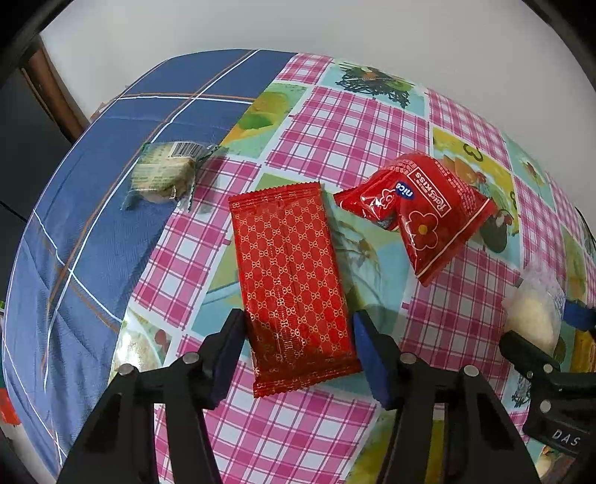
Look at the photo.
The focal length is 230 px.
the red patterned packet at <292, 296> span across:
5.2 cm.
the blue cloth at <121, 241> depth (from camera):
13.7 cm.
